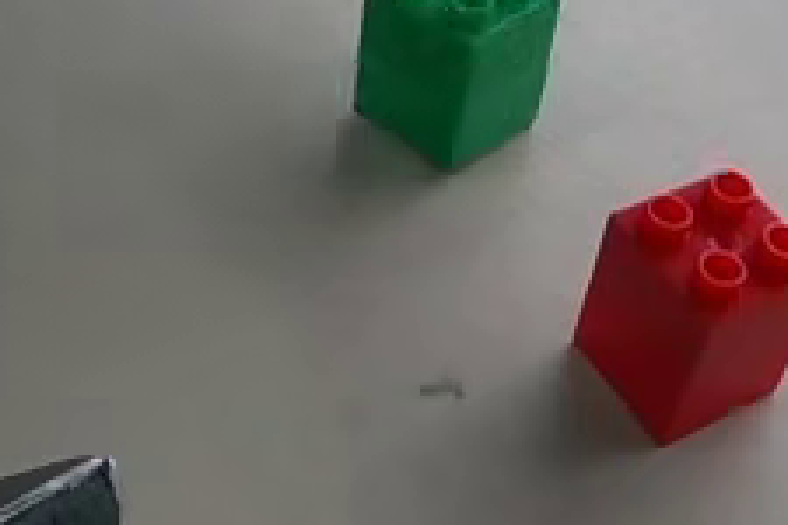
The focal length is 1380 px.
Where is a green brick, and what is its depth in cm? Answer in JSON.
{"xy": [460, 19], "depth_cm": 27.5}
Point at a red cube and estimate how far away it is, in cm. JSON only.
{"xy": [709, 281], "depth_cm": 23.8}
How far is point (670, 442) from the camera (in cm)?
26.2
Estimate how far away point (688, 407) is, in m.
0.257
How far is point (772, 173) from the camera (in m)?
0.315
